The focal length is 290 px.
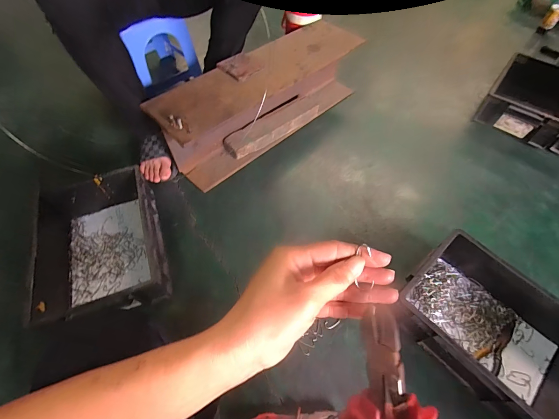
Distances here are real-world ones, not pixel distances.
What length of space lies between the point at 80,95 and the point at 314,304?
1.29 metres

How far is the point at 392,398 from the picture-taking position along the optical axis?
19.7 centimetres

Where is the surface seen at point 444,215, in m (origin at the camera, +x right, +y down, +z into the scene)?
(0.482, 0.018, 0.850)

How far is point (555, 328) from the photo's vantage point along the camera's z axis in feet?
2.10

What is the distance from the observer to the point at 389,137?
3.349 ft

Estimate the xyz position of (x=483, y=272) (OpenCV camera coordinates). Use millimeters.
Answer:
(505, 156, 721)

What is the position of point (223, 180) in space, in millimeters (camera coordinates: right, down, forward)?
(-171, -88, 889)

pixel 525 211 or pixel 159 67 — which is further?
pixel 159 67

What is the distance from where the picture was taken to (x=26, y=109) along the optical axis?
3.333 feet

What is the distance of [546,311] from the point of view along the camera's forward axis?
656mm

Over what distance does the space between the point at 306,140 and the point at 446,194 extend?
0.48m

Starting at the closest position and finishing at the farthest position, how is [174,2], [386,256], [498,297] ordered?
[386,256] → [498,297] → [174,2]

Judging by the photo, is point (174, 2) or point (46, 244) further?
point (174, 2)

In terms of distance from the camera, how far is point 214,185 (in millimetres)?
878

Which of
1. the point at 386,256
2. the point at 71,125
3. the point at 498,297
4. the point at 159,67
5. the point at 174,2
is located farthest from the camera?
the point at 159,67

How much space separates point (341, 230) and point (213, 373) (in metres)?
0.65

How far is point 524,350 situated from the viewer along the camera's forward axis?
0.64 metres

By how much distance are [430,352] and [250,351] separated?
581mm

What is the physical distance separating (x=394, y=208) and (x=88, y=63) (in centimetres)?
85.4

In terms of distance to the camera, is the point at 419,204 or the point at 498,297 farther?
the point at 419,204

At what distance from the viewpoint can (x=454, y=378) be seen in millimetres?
580

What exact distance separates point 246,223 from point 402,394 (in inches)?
23.03

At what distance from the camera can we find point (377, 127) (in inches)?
42.13
